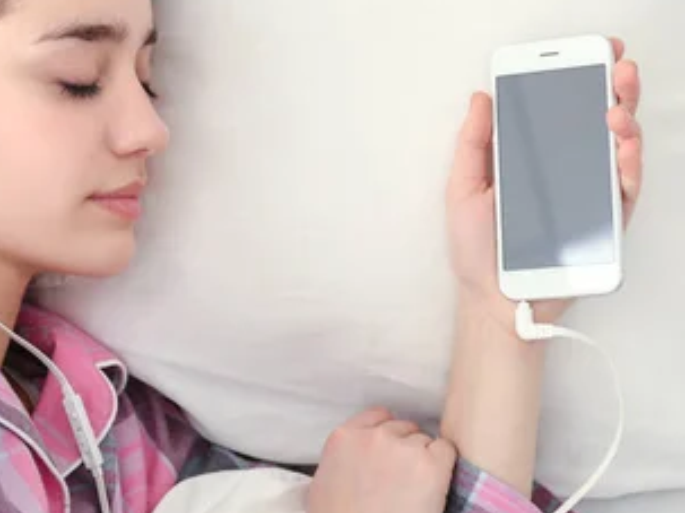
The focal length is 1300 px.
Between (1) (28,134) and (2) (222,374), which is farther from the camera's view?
(2) (222,374)

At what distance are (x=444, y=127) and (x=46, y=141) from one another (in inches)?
12.8

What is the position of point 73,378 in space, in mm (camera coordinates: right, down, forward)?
(-247, 112, 1181)

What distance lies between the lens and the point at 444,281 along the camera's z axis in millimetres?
1098

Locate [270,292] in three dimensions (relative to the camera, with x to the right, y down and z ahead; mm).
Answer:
(-63, 32, 1133)

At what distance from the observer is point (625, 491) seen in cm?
115

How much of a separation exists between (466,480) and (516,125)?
30 centimetres

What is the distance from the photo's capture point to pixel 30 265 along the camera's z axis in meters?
1.10

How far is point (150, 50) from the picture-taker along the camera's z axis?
45.1 inches

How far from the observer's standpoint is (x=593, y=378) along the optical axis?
1.11 m

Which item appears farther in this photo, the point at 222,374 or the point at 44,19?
the point at 222,374

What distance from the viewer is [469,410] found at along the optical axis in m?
1.11

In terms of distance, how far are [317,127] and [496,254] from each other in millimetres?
184

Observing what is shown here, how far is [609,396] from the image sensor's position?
3.66 feet

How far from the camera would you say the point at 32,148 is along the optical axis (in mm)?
1013

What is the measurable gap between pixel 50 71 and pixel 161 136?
107mm

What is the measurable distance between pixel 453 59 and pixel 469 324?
219 millimetres

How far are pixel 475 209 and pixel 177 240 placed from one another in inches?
11.0

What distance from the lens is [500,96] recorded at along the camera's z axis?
3.42 feet

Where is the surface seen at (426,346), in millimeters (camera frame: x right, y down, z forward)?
(71, 78, 1124)
